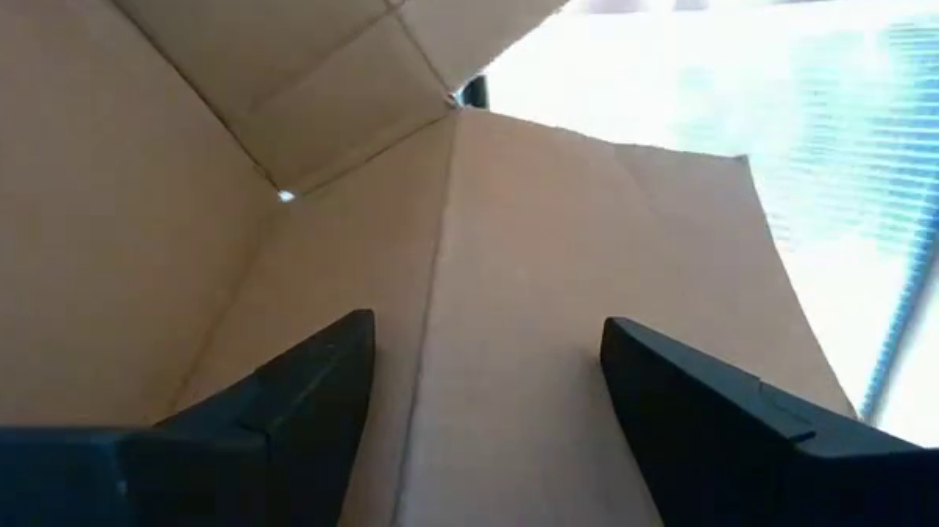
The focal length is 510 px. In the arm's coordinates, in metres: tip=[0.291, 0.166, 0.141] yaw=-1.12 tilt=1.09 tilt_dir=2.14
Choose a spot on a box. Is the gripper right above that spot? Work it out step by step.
Box: pixel (167, 91)
Where the gripper would land: (491, 339)
Error right in the picture: about -0.122 m
Error up in the picture: about 0.040 m
Picture right, in the arm's axes = (cos(yaw), sin(yaw)) = (cos(-1.12), sin(-1.12)) = (0.436, -0.900)
Picture up, in the arm's axes = (-sin(yaw), cos(yaw)) = (0.900, 0.436)
Move = error right * picture right + error up * picture up = -0.122 * (0.436, -0.900) + 0.040 * (0.900, 0.436) = (-0.017, 0.127) m
Goal = tip + move = (0.291, 0.166) + (-0.017, 0.127) = (0.274, 0.293) m
Length of the move = sqrt((-0.017)^2 + 0.127^2) = 0.128 m
Lined up (within 0.02 m)? 0.128 >= 0.02, so no
